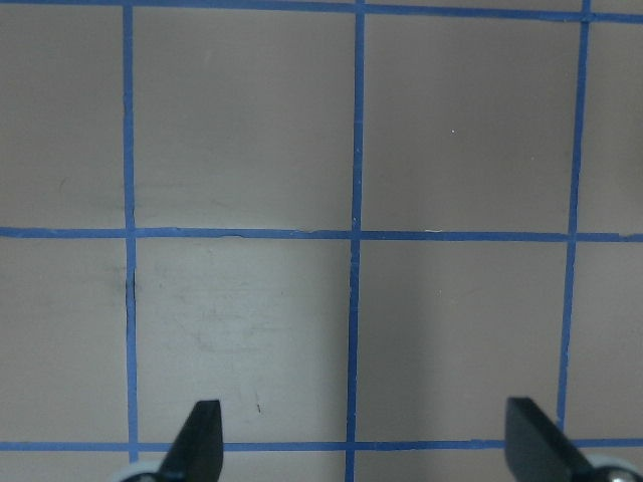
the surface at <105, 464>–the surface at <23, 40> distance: 18 inches
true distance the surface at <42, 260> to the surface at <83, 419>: 7 inches
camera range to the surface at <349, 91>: 20 inches
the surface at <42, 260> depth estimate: 20 inches
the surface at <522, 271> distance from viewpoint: 20 inches
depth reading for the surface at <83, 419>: 20 inches
